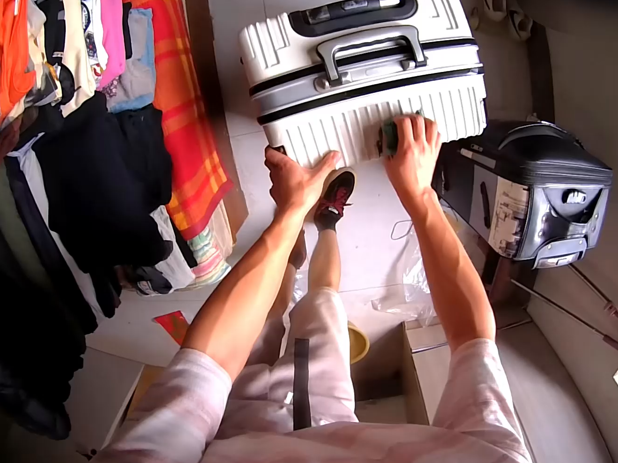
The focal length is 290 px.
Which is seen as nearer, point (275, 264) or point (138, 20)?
point (275, 264)

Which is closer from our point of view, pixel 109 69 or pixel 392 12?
pixel 392 12

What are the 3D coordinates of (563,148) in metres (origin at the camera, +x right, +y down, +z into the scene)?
(0.664, -0.208, 0.504)

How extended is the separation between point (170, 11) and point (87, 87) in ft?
1.31

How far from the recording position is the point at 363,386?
1.58 metres

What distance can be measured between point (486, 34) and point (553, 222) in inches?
35.13

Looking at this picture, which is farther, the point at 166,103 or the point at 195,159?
the point at 195,159

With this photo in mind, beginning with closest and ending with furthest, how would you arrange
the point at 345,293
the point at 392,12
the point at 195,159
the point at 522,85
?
the point at 392,12 → the point at 195,159 → the point at 522,85 → the point at 345,293

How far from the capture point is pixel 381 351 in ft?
4.90

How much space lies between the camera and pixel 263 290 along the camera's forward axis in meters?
0.35

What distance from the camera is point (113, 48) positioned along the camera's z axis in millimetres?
396

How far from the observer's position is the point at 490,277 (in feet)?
4.14

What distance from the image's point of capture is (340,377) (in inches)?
23.26

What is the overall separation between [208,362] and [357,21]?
1.675 ft

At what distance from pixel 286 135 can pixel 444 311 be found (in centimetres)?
36.7

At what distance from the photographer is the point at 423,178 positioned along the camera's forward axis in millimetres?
410

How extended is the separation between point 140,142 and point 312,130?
0.39 meters

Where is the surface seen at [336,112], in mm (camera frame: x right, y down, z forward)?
(43, -189, 426)

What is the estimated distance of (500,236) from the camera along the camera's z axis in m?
0.55

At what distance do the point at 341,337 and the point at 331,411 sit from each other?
219mm

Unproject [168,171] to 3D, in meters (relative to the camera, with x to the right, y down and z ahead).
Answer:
(-0.338, -0.138, 0.615)

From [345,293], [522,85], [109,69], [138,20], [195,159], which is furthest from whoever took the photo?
[345,293]

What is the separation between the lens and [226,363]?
0.935 feet
